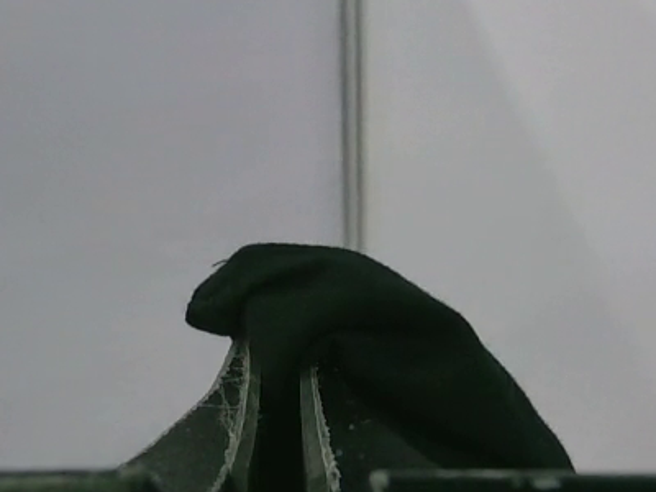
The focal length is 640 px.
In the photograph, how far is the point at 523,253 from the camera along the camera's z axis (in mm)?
802

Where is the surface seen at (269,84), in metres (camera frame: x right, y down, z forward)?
(-0.082, -0.225, 0.901)

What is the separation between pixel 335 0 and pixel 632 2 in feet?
1.404

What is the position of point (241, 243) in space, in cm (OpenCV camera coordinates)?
(-12.9, -0.3, 95.0)

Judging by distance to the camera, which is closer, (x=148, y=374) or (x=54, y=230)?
(x=54, y=230)

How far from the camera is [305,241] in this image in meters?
1.025

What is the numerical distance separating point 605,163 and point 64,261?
640mm

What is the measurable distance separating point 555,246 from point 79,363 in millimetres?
626

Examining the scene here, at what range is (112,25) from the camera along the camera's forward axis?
74.9cm

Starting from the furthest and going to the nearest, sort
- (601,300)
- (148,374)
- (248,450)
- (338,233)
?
(338,233)
(148,374)
(601,300)
(248,450)

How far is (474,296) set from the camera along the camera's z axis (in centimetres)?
88.8

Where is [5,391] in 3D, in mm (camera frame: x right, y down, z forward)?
(-413, 186, 791)

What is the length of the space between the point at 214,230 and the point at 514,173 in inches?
16.25

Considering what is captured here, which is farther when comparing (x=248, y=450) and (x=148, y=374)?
(x=148, y=374)

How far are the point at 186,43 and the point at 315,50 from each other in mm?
203

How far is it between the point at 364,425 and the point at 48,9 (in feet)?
2.444

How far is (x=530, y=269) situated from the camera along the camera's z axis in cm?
79.9

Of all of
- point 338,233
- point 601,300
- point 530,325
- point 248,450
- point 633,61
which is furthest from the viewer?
point 338,233

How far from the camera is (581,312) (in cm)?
75.7

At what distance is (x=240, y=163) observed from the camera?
90.8 centimetres

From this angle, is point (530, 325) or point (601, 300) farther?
point (530, 325)

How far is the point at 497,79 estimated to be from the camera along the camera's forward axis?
30.11 inches

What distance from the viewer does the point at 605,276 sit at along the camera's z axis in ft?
2.361
